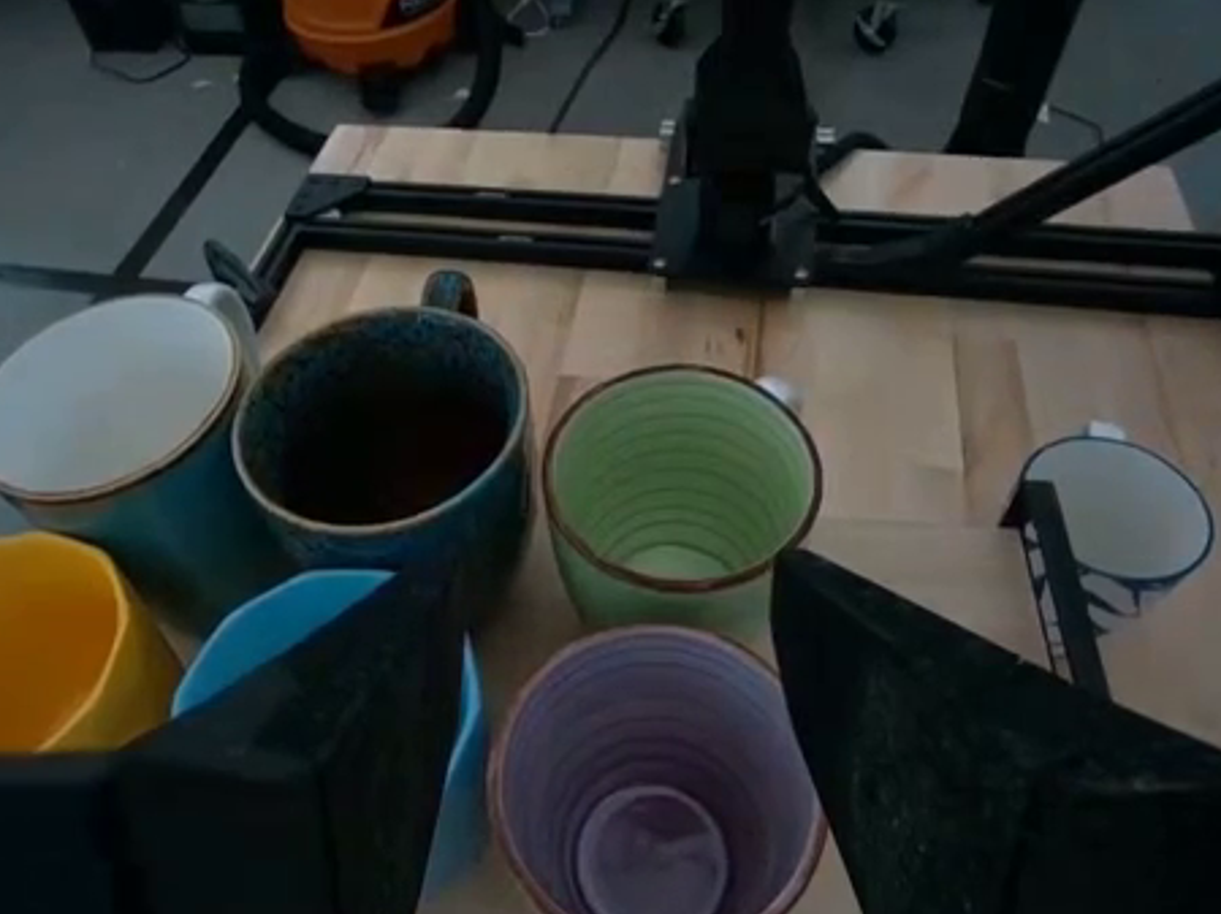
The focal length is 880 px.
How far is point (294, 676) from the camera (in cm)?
7.2
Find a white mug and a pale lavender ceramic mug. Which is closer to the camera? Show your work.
White mug: at (1140, 530), depth ≈ 42.0 cm
Pale lavender ceramic mug: at (652, 804), depth ≈ 28.6 cm
Depths: 28.6 < 42.0
Closer: pale lavender ceramic mug
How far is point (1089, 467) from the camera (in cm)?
44.3
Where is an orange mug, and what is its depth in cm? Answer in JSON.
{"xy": [14, 657], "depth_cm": 30.3}
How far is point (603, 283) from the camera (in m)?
0.71
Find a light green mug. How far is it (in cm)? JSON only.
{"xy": [685, 481], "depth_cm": 32.6}
